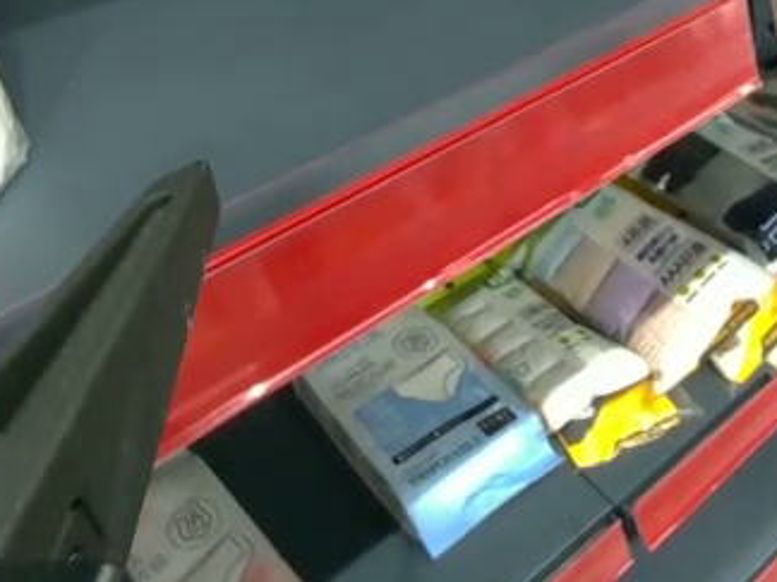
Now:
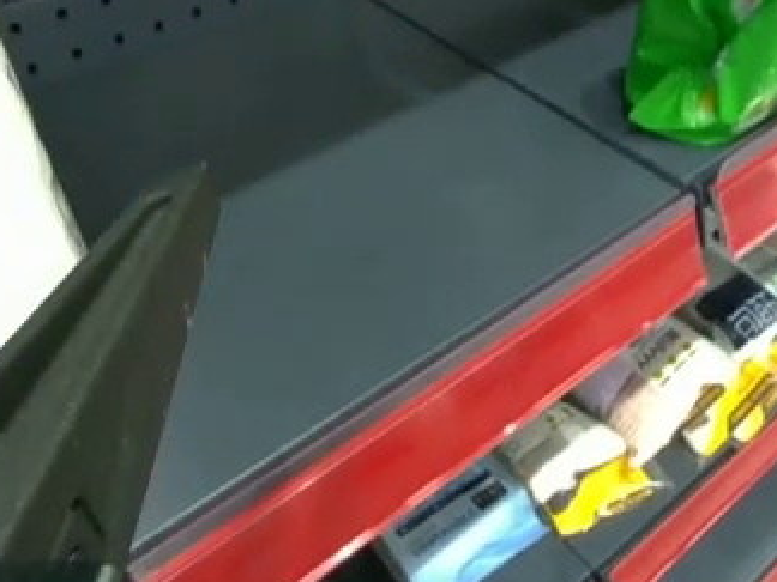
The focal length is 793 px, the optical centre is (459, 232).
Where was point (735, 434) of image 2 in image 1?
[769, 359]
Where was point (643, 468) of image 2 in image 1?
[669, 394]
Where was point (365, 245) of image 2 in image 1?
[335, 21]
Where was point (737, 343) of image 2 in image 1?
[771, 255]
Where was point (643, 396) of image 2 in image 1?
[668, 313]
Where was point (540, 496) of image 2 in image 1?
[554, 423]
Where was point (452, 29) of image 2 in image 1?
out of view
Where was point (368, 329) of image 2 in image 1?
[333, 94]
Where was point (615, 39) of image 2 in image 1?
out of view
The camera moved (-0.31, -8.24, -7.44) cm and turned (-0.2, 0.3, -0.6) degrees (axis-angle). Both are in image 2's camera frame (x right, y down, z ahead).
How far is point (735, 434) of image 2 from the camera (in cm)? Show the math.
Same point in image 1: (769, 359)
Lens distortion: small
Without the rotation = (769, 359) rotated by (0.2, -0.3, 0.6) degrees = (763, 359)
Disparity in y = 359 - 434 = -75 px
Pixels from centre = 359 - 232 = 127 px
Depth = (focal length · move down - pixels from centre · move ahead) / disparity = (793 · (-8.24) - 127 · (-7.44)) / (-75) = (-6534.32 - (-944.88)) / (-75) = -5589.44 / (-75) = 74.5 cm
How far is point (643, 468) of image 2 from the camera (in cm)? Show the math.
Same point in image 1: (669, 394)
Lens distortion: small
Without the rotation = (669, 394) rotated by (0.2, -0.3, 0.6) degrees = (663, 393)
Disparity in y = 393 - 468 = -75 px
Pixels from centre = 393 - 232 = 161 px
Depth = (focal length · move down - pixels from centre · move ahead) / disparity = (793 · (-8.24) - 161 · (-7.44)) / (-75) = (-6534.32 - (-1197.84)) / (-75) = -5336.48 / (-75) = 71.2 cm
